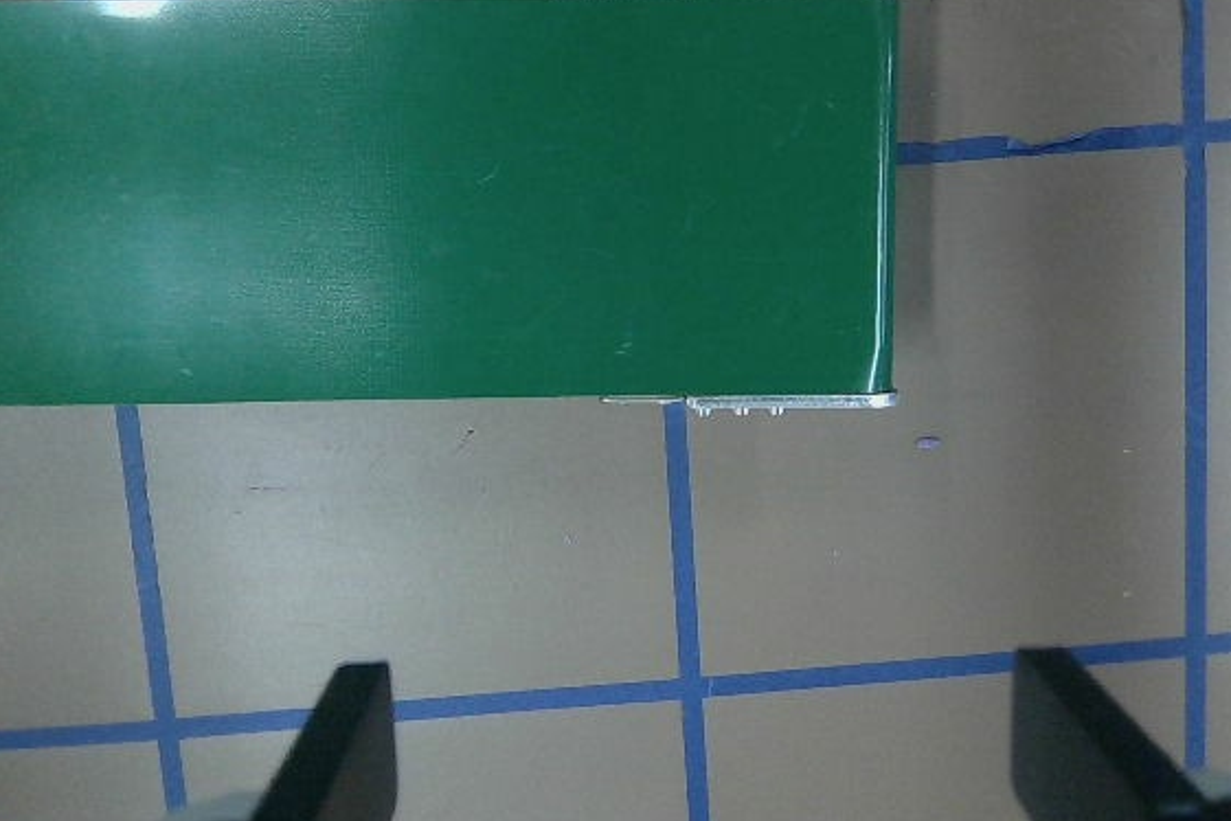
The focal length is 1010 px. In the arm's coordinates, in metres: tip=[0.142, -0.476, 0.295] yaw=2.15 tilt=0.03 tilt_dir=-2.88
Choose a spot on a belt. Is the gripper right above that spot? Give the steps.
Belt: at (396, 192)
Spot straight below the gripper: (642, 391)
Offset right in the image ≈ -0.093 m
Offset up in the image ≈ 0.087 m
Image right, in the arm's axes = (cos(yaw), sin(yaw)) = (cos(2.15), sin(2.15)) = (-0.547, 0.837)
Image up, in the arm's axes = (-sin(yaw), cos(yaw)) = (-0.837, -0.547)
Move = offset right × image right + offset up × image up = -0.093 × (-0.547, 0.837) + 0.087 × (-0.837, -0.547) = (-0.022, -0.125) m
New position = tip + move = (0.142, -0.476) + (-0.022, -0.125) = (0.120, -0.601) m
Length of the move = √((-0.022)² + (-0.125)²) = 0.127 m
Lined up (within 0.02 m)? 0.127 ≥ 0.02, so no
